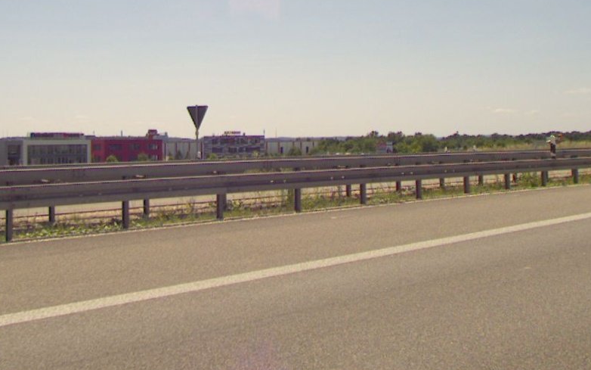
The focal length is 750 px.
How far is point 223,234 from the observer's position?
34.2 feet

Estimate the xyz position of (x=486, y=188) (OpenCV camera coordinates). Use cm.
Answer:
(474, 4, 1974)

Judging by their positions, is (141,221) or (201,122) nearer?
(141,221)

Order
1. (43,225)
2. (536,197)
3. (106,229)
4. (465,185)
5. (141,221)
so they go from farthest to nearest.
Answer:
(465,185) → (536,197) → (141,221) → (43,225) → (106,229)

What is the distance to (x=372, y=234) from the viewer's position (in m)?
10.7

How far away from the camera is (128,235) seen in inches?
400

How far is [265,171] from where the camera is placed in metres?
16.6

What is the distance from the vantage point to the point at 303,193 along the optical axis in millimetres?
15553

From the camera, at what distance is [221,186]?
1275cm

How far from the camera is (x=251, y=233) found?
10.6 m

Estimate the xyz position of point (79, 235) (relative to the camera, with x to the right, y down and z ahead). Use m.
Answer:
(-2.98, 0.68, 10.14)

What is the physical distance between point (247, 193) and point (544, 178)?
11825 millimetres

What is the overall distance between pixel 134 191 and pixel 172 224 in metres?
0.78

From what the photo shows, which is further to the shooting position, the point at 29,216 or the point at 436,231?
the point at 29,216

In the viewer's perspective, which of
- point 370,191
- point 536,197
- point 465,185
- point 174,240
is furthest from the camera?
point 465,185

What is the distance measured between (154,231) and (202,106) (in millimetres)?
22440

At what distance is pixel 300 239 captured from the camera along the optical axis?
10172 millimetres

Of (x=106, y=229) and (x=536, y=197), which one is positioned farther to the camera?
(x=536, y=197)

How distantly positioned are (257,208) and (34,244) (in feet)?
20.7

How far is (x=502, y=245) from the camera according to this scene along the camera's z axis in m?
9.93

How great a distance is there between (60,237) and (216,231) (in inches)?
87.1

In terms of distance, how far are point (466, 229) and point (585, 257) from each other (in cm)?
239

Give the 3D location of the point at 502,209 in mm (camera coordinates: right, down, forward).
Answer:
(3692, 394, 14248)
